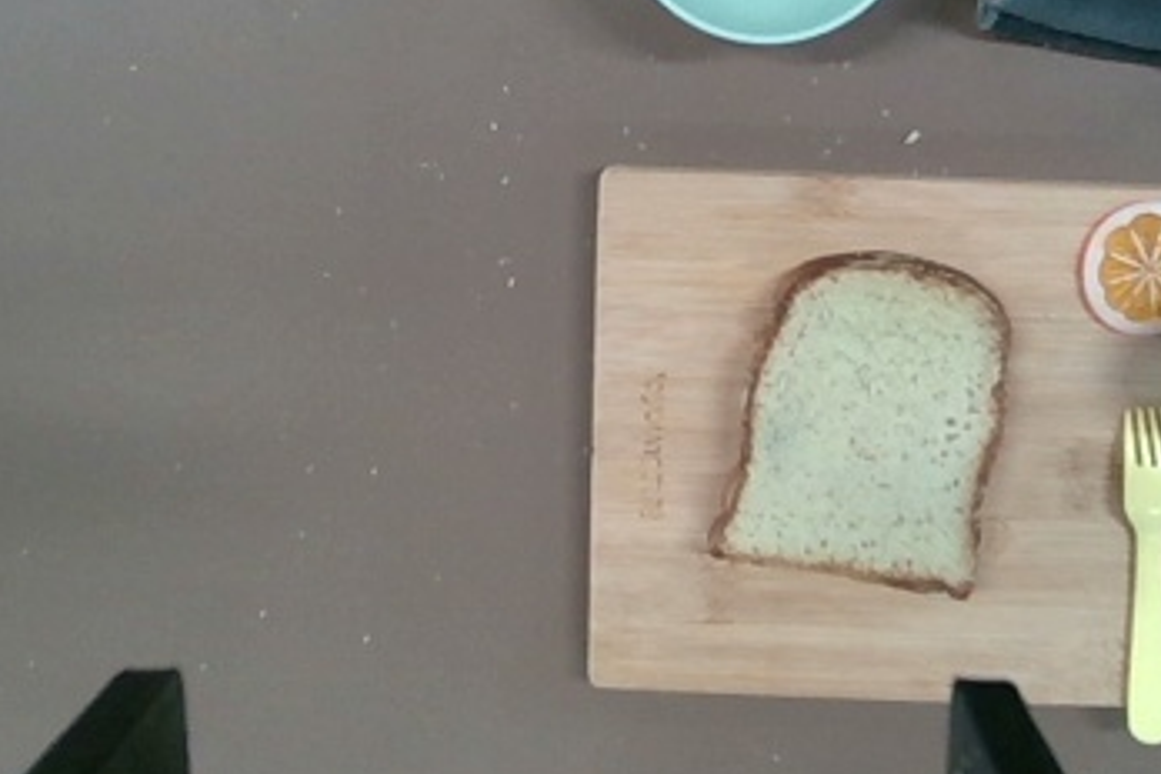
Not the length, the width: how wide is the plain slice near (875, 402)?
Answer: roughly 10.7 centimeters
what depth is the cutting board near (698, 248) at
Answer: Approximately 55.2 centimeters.
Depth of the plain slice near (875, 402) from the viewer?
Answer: It's 54.4 centimeters away.
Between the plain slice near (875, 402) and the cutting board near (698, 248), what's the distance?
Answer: Looks like 9.9 centimeters.
